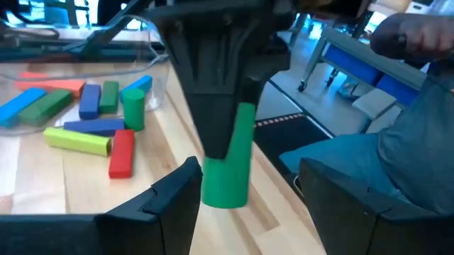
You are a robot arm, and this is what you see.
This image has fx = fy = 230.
In the picture, does the path from the green cylinder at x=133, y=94 to the yellow-green bar at x=65, y=139 go down or up?
Down.
width of the red bar at x=122, y=155 more than 5cm? (Y/N)
N.
Relative to where the red bar at x=122, y=155 is in the frame, is the green cylinder up or down?
Up.
Fingers open to 1cm. Is the yellow-green bar at x=65, y=139 narrow enough for them? (Y/N)
N.
Which way, right or left, should the green cylinder be shifted to be centred horizontally in the image?
Right.
